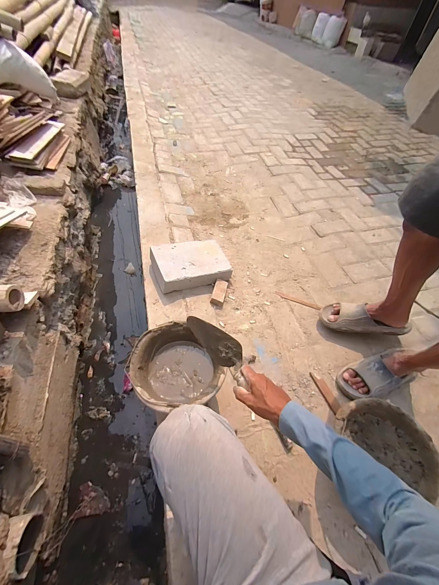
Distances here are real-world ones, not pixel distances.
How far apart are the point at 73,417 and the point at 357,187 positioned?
221.7 cm

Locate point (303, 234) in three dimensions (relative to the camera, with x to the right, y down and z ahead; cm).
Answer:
(46.7, -32.0, 136.7)

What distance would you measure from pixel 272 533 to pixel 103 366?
1054 mm

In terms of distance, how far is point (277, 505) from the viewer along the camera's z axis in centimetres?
39.9

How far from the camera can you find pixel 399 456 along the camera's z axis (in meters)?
0.647

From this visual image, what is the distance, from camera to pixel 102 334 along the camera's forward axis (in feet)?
4.274

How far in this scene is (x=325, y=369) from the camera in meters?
0.890

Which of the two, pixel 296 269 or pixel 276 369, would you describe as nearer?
pixel 276 369

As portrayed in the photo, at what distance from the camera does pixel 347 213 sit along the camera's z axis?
153.0 centimetres

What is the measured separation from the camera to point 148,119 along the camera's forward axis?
229.3 centimetres

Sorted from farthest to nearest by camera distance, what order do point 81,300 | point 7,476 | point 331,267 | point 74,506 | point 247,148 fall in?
point 247,148
point 81,300
point 331,267
point 74,506
point 7,476

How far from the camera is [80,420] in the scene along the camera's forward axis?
106.7cm

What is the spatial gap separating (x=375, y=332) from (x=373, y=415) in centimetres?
32.9

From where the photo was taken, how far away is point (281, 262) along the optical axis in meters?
1.242

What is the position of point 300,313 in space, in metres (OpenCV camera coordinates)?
(0.343, 0.090, 1.043)

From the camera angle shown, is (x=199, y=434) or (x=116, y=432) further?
(x=116, y=432)

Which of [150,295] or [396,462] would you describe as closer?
[396,462]

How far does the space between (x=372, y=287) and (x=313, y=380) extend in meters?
0.570

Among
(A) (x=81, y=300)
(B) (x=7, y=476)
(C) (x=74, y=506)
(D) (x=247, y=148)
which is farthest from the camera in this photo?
(D) (x=247, y=148)

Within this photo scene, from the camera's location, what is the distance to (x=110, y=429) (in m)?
1.044

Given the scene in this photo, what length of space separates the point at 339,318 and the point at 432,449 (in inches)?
17.62

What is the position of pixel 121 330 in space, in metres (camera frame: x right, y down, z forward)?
(-0.844, 0.324, 2.128)

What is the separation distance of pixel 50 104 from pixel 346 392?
9.130 feet
